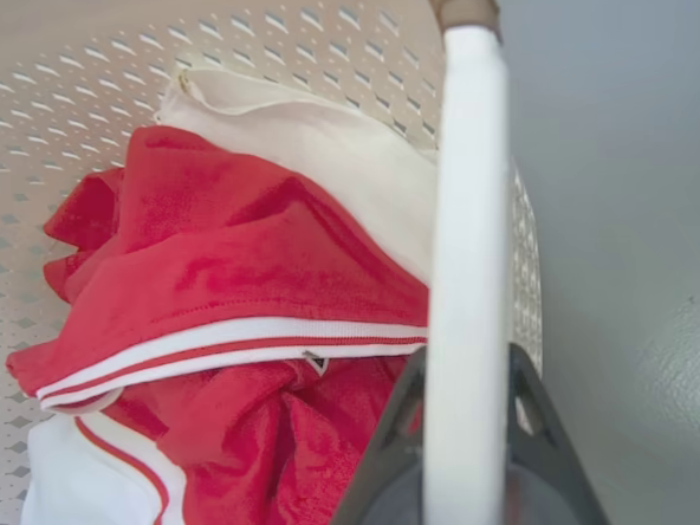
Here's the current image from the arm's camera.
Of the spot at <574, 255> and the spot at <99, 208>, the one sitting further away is the spot at <99, 208>.
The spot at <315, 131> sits 0.226 meters from the camera.
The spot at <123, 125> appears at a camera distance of 0.268 meters.
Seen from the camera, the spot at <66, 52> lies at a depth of 0.239 meters.
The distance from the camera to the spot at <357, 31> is 0.197 meters.
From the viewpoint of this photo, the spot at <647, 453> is 0.212 meters away.
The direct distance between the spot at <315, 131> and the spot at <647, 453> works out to 0.180 meters.
